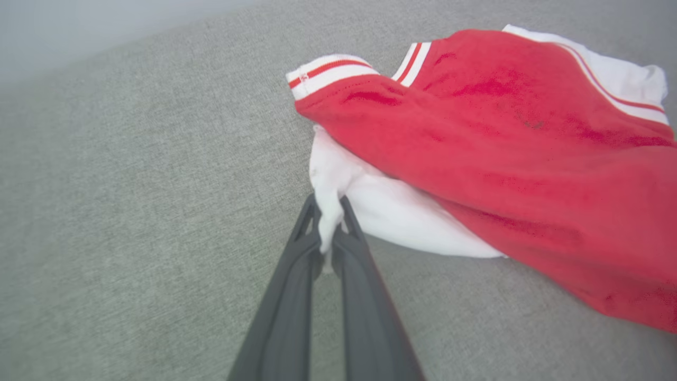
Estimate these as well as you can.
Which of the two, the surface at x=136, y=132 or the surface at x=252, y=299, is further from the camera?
surface at x=136, y=132

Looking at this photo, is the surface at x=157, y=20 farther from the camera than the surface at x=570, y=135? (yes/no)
yes

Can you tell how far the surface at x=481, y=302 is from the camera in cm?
14.2

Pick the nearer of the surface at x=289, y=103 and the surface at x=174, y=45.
surface at x=289, y=103

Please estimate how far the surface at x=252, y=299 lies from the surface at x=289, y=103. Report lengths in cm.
13.0

